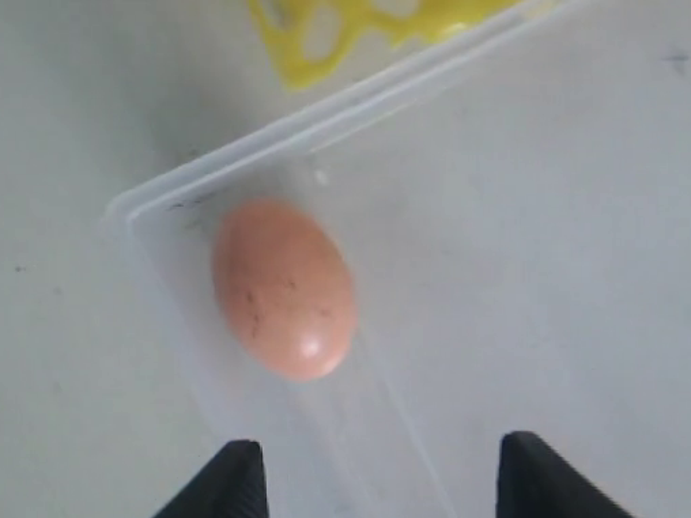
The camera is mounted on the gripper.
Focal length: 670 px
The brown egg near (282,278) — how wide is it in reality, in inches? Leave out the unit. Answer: 1.5
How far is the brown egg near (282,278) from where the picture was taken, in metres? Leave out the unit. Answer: 0.189
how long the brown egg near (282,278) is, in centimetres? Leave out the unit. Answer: 5.7
